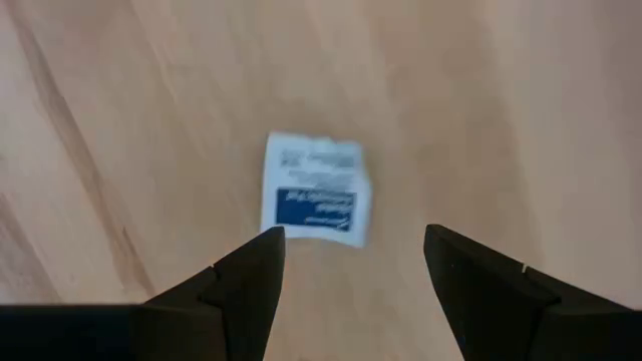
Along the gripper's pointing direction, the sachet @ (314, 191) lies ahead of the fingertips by 4.4 centimeters.
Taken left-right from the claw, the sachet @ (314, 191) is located 1.4 centimeters left.
